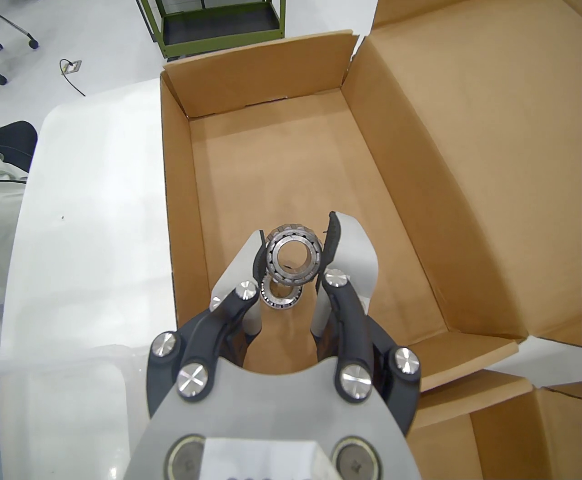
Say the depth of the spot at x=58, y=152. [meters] 0.266
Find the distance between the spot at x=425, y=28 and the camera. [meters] 0.196
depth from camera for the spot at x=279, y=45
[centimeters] 21.2
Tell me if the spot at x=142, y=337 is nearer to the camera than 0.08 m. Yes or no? no
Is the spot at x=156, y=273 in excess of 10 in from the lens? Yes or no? no
